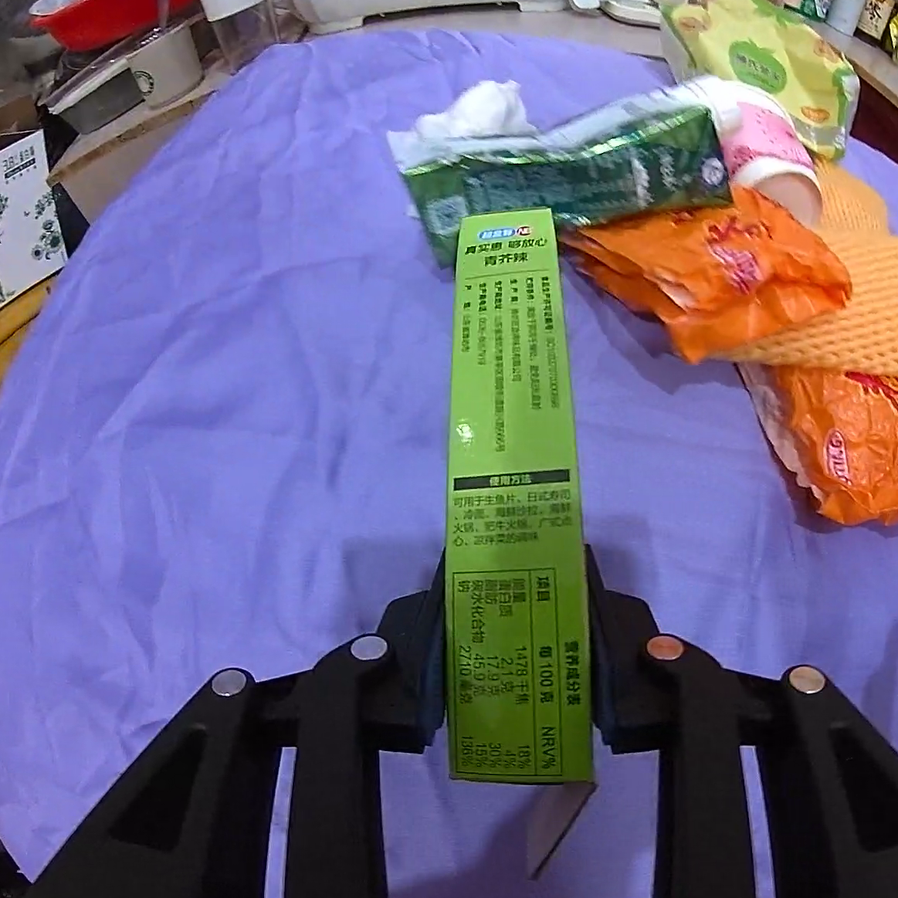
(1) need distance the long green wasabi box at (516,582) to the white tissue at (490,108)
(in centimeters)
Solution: 20.7 centimeters
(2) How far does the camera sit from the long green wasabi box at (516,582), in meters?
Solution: 0.089 meters
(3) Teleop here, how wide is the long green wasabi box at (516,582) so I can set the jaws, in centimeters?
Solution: 2.7 centimeters
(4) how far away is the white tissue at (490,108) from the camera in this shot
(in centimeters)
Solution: 18.6 centimeters
